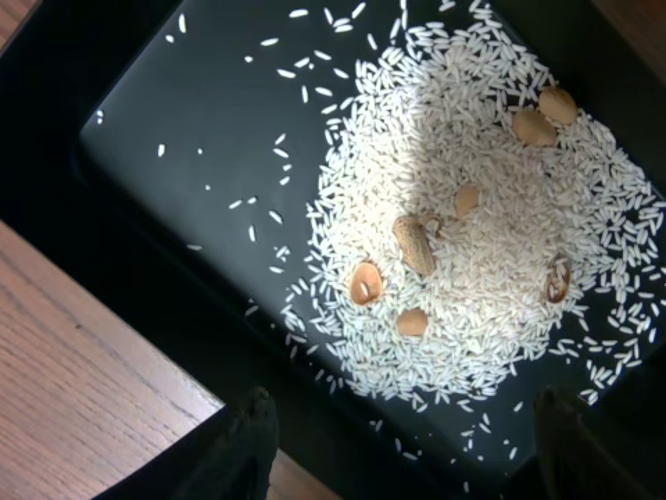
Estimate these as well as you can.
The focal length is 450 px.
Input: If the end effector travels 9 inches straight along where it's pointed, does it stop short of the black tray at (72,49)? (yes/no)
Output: No
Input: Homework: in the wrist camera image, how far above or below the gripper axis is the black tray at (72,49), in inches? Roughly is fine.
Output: up: 3
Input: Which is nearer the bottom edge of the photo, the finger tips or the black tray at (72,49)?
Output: The finger tips
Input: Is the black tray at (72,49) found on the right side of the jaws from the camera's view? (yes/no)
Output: No
